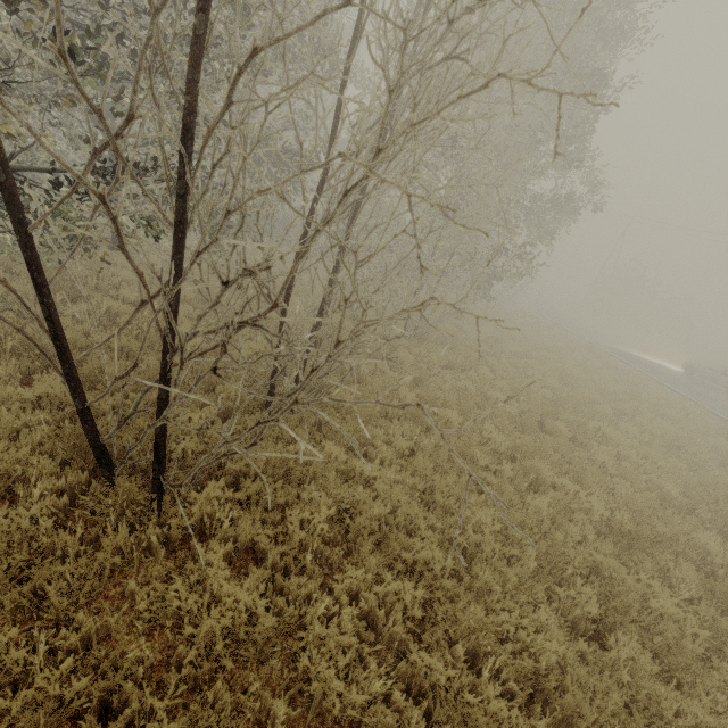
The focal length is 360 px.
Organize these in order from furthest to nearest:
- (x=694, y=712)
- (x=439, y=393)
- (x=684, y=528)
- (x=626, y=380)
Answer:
(x=626, y=380) → (x=439, y=393) → (x=684, y=528) → (x=694, y=712)

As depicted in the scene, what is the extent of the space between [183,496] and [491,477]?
5.34m

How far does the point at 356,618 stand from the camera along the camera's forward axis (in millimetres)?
4109

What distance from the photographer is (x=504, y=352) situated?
1602 cm

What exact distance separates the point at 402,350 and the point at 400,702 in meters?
9.33

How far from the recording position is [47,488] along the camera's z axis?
4.23m

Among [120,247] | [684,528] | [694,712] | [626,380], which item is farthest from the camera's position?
[626,380]

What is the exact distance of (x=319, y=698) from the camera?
10.6 ft

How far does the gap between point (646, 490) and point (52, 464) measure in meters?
10.8

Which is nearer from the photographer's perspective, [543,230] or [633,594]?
[633,594]

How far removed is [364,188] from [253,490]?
212 inches

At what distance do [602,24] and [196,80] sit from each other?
16.8 meters

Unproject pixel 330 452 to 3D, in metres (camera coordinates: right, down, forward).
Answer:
(-0.57, 1.50, 6.21)

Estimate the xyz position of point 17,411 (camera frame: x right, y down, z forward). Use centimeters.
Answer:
(-496, 68, 521)

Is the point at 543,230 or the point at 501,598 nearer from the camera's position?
the point at 501,598

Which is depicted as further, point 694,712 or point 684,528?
point 684,528

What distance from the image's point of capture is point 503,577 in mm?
4617

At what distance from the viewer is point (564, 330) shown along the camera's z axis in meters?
25.5

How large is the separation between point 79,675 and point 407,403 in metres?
3.77

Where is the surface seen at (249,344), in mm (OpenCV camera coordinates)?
(-2802, -488, 8922)

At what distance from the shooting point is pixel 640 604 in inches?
201
